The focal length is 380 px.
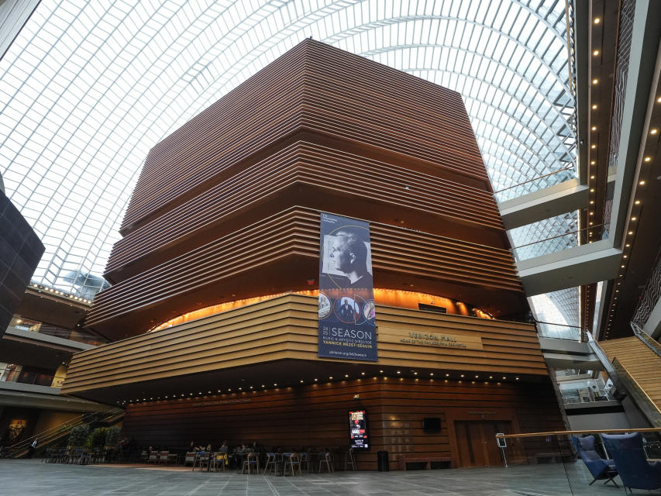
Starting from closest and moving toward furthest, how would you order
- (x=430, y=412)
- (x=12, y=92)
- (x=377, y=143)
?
(x=430, y=412) → (x=377, y=143) → (x=12, y=92)

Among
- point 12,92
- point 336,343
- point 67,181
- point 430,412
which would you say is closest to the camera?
point 336,343

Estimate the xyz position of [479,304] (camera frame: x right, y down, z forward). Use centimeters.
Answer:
(557, 210, 1421)

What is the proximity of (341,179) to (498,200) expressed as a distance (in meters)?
11.1

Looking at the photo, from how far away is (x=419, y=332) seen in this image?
1033cm

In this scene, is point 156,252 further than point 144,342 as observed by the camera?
Yes

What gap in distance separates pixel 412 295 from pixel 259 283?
5.08m

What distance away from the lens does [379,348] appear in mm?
9651

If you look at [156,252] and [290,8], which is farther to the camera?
[290,8]

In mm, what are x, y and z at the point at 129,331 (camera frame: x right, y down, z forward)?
(-8518, 3521, 16257)

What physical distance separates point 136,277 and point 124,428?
7966 mm

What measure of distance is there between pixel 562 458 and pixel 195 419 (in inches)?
528

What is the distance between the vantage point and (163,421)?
15880 millimetres

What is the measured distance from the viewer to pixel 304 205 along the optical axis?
12870 millimetres

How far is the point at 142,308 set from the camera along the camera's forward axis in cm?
1348

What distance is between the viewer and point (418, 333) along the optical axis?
10302 mm

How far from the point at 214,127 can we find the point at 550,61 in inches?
666

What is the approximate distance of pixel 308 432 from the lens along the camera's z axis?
11987mm

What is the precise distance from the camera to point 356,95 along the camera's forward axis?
15402 millimetres

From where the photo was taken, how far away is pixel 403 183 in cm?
1328

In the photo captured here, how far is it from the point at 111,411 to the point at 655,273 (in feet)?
88.8

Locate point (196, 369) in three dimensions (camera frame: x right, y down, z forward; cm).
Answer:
(-358, 324, 1025)

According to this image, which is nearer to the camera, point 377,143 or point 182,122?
point 377,143
